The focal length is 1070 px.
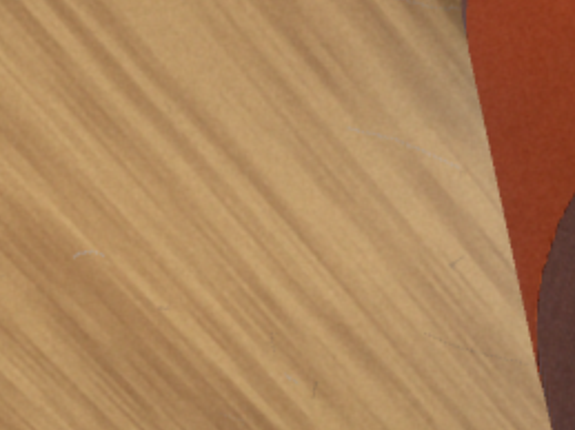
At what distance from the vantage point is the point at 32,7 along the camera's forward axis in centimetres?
16.2

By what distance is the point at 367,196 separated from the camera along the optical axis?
17.2 cm

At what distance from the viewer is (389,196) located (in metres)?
0.172

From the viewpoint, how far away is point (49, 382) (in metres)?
0.195
